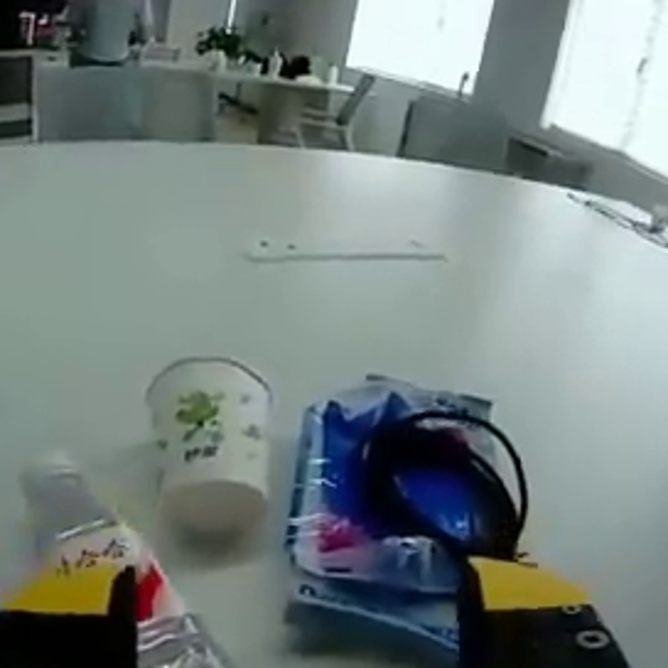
In which direction, left or right, would the cup need to slide to be horizontally centred in this wrist-camera image? Right
Please say whether the cup is narrow enough for gripper fingers that open to 9 centimetres. Yes
